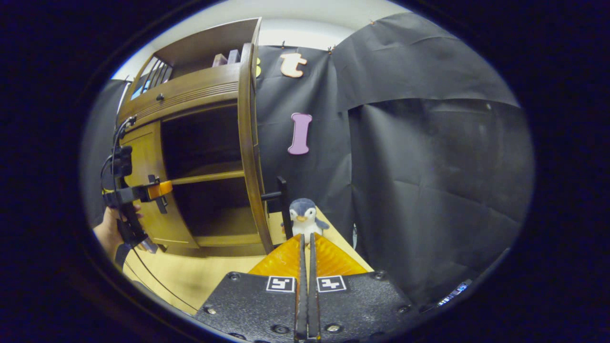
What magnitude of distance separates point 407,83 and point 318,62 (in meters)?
0.798

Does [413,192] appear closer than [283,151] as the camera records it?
Yes

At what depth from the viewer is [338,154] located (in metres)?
1.054

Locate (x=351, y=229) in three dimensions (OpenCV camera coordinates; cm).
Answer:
(37.7, 50.8, 113.9)

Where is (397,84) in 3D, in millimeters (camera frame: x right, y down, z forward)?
(369, -414, 429)

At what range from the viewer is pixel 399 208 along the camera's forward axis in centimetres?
55.0

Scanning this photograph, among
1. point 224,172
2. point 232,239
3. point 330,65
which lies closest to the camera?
point 224,172

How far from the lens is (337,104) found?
930 millimetres

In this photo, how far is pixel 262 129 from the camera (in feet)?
2.988

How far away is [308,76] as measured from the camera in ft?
2.882

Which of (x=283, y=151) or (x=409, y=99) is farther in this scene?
(x=283, y=151)

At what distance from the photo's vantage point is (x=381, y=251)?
0.686 m

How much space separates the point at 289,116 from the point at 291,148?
0.241 metres

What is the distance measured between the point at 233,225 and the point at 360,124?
84.4 cm

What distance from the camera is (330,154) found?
1044mm

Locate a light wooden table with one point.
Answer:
(190, 276)

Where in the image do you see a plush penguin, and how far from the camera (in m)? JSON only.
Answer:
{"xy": [304, 218], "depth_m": 0.515}

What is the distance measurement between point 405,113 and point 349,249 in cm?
64.1

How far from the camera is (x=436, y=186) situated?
40.2 cm
